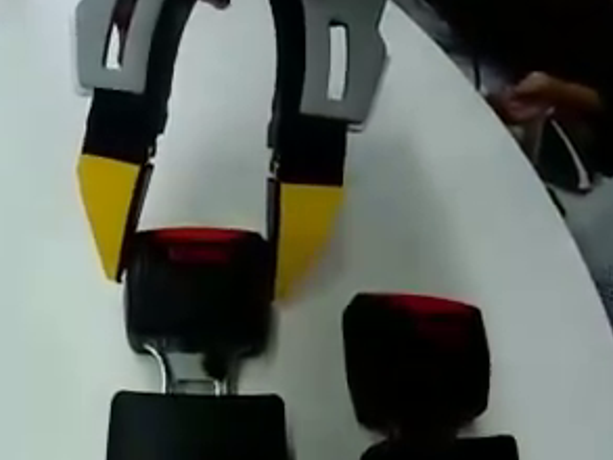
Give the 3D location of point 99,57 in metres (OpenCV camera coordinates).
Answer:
(-0.062, -0.062, 0.130)

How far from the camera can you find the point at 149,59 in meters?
0.135

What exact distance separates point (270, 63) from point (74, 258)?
21.8cm

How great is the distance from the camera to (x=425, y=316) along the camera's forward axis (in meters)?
0.151

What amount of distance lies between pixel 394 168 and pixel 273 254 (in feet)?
0.406

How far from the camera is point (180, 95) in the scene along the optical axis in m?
0.272

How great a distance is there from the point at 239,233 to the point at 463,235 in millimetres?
131

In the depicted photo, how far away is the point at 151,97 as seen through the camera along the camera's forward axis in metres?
0.140

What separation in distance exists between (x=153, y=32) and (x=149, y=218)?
91 mm

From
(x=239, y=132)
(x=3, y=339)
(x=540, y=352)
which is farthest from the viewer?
(x=239, y=132)

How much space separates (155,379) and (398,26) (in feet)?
1.509

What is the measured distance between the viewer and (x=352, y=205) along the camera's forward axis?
8.88 inches

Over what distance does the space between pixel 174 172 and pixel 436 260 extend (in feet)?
0.445

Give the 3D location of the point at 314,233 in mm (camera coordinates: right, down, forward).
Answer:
(3, 1, 159)

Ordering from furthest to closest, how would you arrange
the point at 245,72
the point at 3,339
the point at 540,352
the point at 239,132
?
1. the point at 245,72
2. the point at 239,132
3. the point at 540,352
4. the point at 3,339

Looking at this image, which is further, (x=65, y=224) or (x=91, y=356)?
(x=65, y=224)

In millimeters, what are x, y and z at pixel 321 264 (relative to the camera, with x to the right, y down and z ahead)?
(6, 15, 195)

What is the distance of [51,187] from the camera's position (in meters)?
0.199

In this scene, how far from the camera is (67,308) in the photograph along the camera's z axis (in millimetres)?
155

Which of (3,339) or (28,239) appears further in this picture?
(28,239)

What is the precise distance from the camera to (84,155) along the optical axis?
136 mm

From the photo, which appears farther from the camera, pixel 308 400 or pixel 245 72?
pixel 245 72

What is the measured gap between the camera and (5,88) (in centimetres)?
26.5
